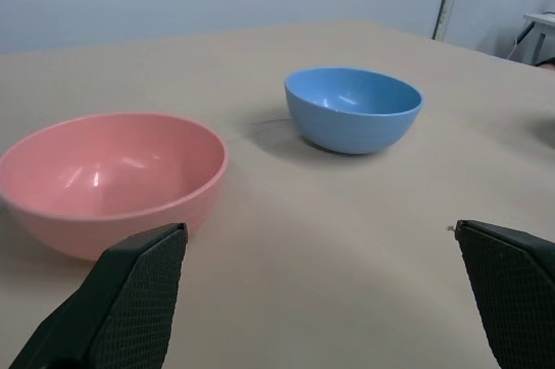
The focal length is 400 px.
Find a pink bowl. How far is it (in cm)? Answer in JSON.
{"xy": [110, 180], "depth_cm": 29.0}
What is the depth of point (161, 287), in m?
0.083
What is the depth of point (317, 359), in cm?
19.1
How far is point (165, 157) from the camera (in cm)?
30.1
